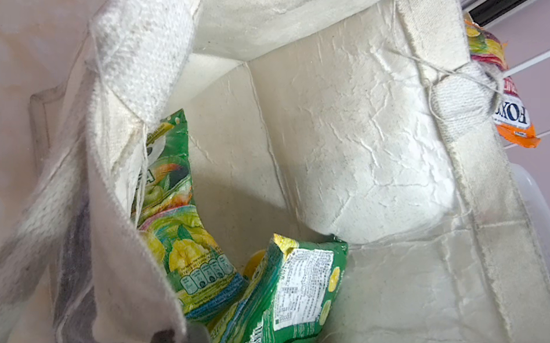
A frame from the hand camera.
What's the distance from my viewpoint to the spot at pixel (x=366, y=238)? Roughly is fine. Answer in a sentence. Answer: I'd say 310mm.
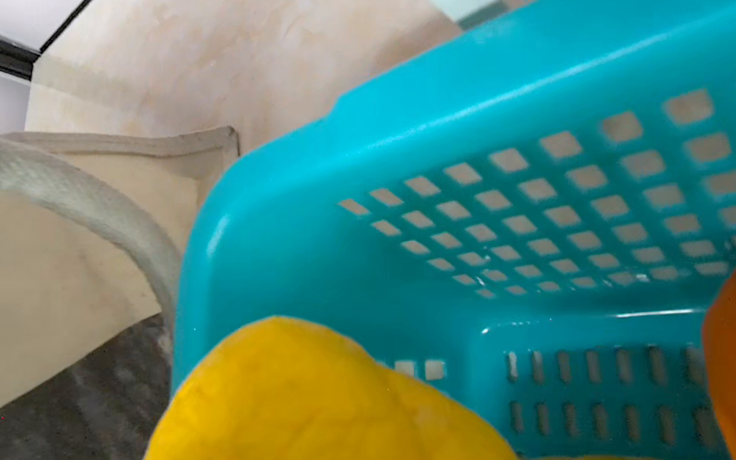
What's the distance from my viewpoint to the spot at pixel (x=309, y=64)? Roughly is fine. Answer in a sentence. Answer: I'd say 292mm.
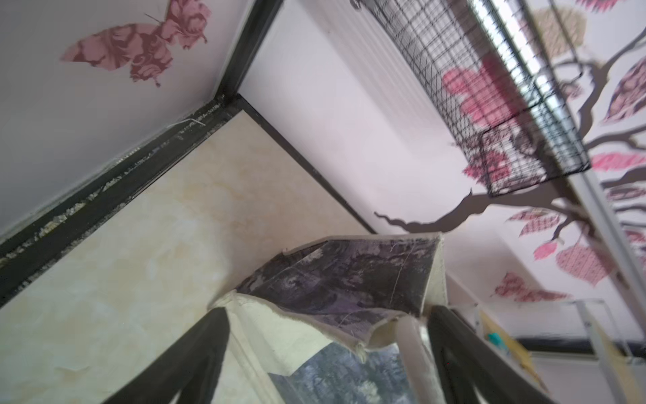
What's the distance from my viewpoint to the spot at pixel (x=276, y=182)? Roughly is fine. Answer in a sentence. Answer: I'd say 483mm.
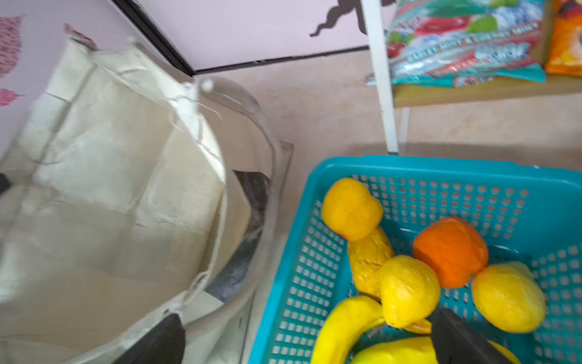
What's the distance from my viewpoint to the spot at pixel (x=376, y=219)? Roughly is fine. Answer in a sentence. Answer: I'd say 274mm.
